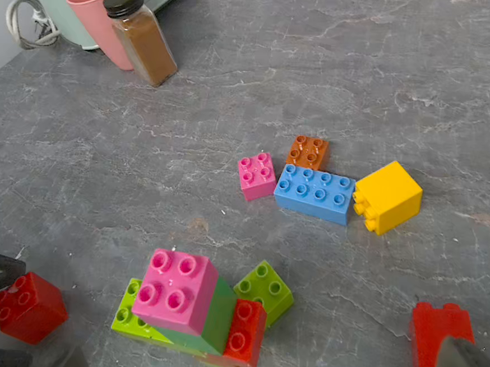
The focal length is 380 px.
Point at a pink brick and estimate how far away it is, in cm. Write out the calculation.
Position in the image: (177, 289)
Edges: (142, 280), (211, 301)
Apparent size = √((211 − 142)² + (301 − 280)²) = 72 px
Actual size ≈ 3.6 cm
Depth = focal length × actual size / apparent size = 380 × 3.6 / 72 = 19.0 cm
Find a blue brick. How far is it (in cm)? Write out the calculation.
Position in the image: (311, 191)
Edges: (277, 184), (351, 203)
Apparent size = √((351 − 277)² + (203 − 184)²) = 76 px
Actual size ≈ 6.4 cm
Depth = focal length × actual size / apparent size = 380 × 6.4 / 76 = 32.0 cm
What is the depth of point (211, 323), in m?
0.198
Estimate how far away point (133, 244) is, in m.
0.346
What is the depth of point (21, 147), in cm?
46.8
